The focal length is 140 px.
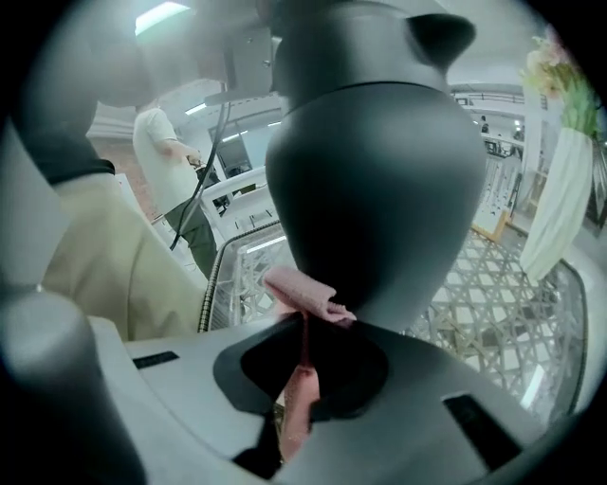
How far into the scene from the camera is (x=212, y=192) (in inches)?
29.36
